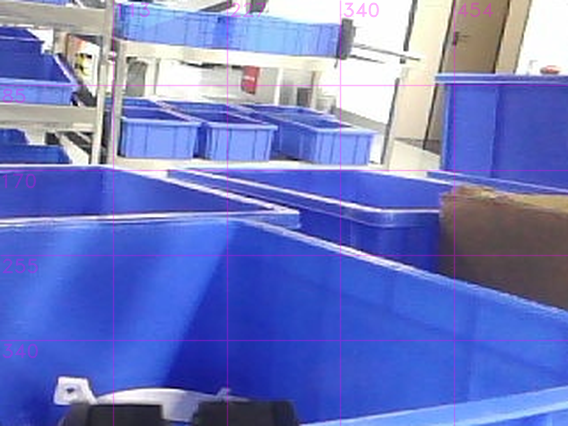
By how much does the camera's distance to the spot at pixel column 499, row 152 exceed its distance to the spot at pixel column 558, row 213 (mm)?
587
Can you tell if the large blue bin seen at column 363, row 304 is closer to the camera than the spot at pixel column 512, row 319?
no
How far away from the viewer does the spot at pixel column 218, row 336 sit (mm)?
743
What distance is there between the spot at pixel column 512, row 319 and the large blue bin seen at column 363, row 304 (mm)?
122
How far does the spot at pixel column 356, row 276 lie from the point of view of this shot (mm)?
603
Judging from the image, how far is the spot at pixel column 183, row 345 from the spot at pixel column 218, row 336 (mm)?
31
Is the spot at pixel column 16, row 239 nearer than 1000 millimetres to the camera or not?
yes
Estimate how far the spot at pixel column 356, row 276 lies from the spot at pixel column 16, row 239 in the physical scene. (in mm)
253
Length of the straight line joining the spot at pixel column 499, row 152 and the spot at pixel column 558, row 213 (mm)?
601
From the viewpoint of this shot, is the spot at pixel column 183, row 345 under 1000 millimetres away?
yes
